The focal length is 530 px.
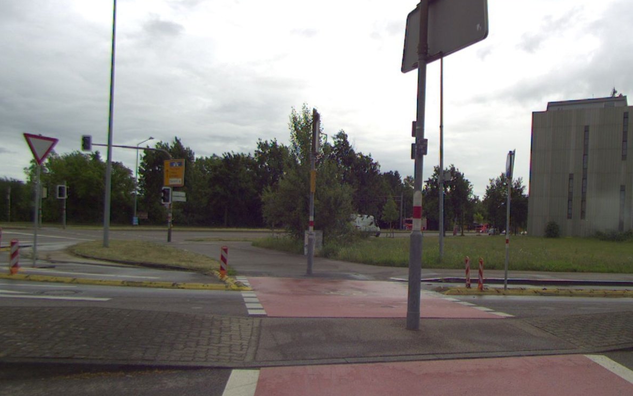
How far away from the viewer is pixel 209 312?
22.5 feet

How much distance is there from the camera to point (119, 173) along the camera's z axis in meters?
60.0

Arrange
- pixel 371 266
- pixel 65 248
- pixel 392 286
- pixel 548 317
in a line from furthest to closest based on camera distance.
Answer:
pixel 65 248 > pixel 371 266 > pixel 392 286 > pixel 548 317

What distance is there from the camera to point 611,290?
1244cm

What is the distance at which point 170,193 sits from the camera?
32745 mm

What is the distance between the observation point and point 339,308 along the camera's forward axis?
7807 millimetres

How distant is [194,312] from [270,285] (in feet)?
13.0

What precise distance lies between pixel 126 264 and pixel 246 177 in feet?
206

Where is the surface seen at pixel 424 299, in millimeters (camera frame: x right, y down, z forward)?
(1868, 1694, 8962)

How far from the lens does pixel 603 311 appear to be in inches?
301

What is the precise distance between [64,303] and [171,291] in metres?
2.52

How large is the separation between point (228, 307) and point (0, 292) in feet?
12.0

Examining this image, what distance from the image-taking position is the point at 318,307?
7766 millimetres

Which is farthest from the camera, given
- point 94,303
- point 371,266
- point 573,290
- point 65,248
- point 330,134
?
point 330,134

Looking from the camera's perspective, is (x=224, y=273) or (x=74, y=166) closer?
(x=224, y=273)

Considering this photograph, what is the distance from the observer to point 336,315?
709 centimetres

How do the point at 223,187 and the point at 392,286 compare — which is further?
the point at 223,187

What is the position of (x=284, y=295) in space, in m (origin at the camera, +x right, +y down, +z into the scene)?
(-0.54, 1.61, 9.02)

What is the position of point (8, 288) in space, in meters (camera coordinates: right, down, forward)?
(-4.91, 1.40, 8.76)

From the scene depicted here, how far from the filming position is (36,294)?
8223mm

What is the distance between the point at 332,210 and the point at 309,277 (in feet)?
35.0

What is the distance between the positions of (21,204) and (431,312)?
62.5 meters

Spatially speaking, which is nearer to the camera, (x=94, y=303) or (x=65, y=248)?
(x=94, y=303)
